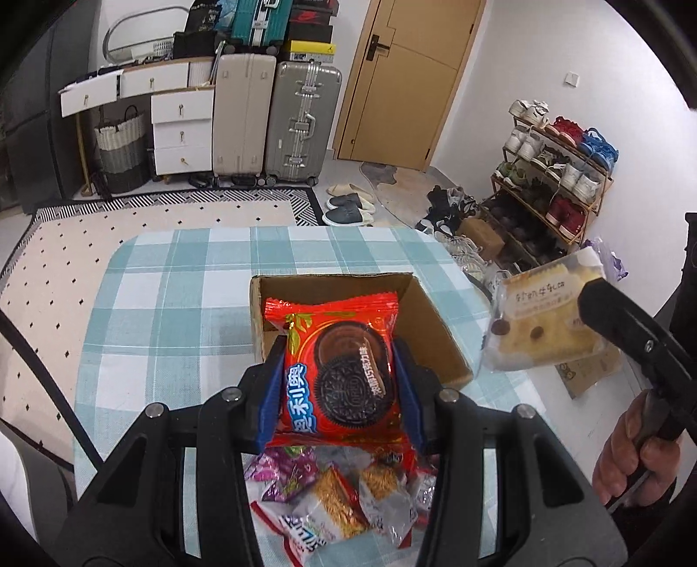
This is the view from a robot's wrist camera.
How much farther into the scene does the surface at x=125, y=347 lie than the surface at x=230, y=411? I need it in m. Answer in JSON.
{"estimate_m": 0.196}
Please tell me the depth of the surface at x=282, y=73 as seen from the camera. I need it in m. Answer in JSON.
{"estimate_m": 1.052}
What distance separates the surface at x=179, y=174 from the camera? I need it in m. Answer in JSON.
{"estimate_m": 1.373}
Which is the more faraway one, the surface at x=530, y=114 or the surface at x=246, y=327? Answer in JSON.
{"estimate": "surface at x=530, y=114"}
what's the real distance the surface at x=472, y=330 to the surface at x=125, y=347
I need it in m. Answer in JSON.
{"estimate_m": 0.567}
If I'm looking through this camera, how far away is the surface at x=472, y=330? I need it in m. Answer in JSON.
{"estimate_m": 0.452}
